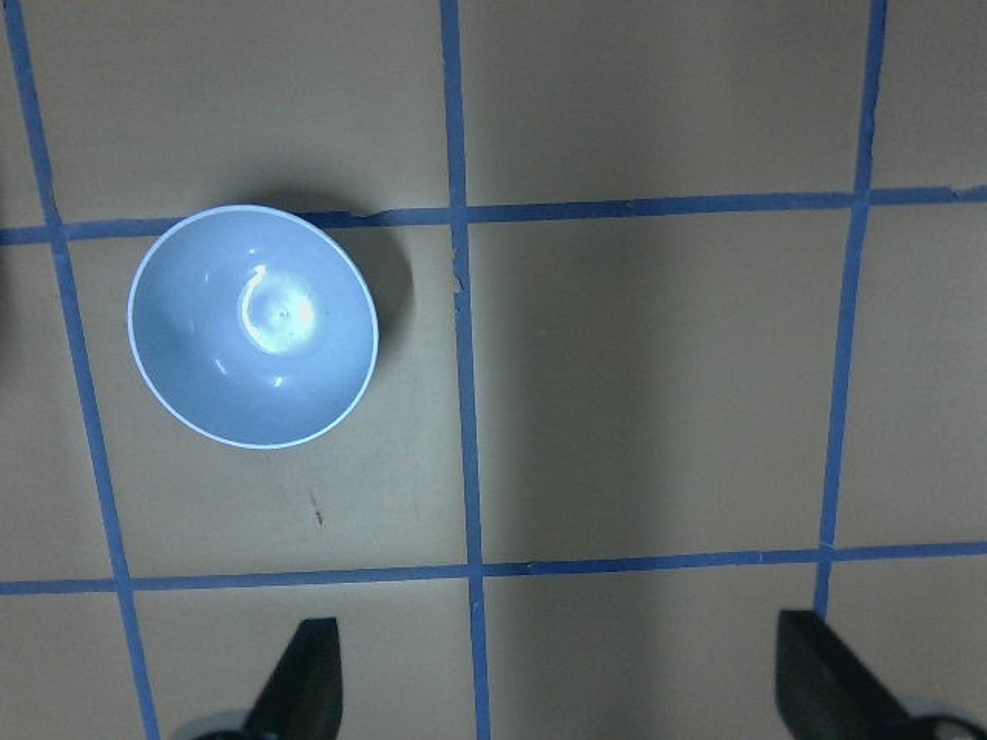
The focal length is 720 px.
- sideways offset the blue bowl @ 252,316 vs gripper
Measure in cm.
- left by 16.5 cm
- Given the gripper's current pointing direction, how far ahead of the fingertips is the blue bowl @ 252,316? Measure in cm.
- about 28.6 cm
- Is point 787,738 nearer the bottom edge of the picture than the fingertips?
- yes
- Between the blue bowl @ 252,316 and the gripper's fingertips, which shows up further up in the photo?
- the blue bowl @ 252,316
